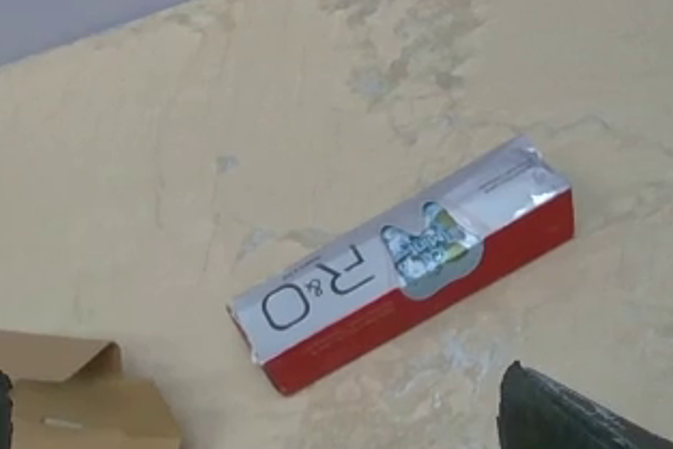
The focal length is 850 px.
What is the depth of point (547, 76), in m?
0.52
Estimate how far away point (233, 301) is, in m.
0.46
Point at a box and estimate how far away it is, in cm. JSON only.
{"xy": [502, 211], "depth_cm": 43.7}
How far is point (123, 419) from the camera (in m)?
0.48
